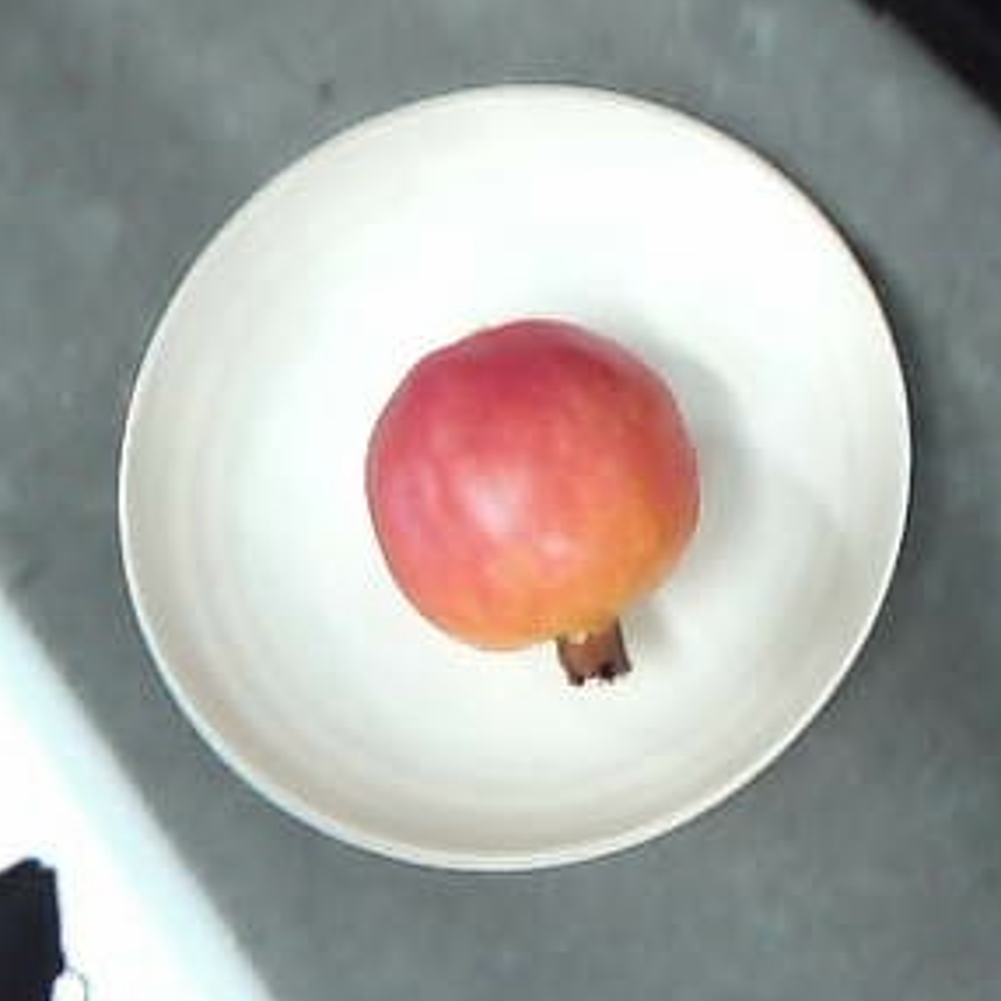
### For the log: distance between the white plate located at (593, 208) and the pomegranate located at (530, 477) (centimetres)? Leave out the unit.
11.4

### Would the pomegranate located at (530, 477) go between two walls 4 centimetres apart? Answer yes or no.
no

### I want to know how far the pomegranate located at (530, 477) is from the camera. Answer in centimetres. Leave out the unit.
34.9

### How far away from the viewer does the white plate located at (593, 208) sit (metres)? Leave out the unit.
0.432

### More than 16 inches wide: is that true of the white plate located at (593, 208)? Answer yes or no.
no

